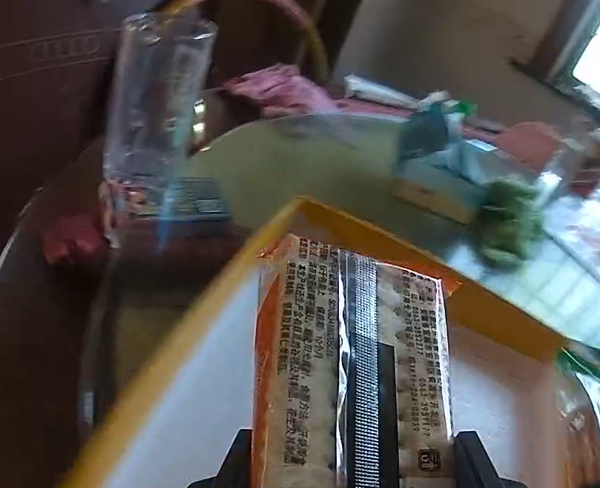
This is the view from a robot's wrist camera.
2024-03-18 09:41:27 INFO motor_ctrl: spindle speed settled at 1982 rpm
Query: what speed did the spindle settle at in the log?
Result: the spindle settled at 1982 rpm.
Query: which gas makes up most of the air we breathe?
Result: nitrogen
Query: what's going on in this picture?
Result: a gripper is holding a clear packet with orange edges and printed labels over a white box with a yellow rim, with a cluttered glass table behind it.
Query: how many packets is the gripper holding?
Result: just one
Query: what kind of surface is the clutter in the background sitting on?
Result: it's sitting on a rounded glass tabletop.
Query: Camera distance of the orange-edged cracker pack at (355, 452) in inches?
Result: Around 3.7 in.
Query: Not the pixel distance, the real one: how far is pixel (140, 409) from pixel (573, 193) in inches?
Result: Around 32.9 in.
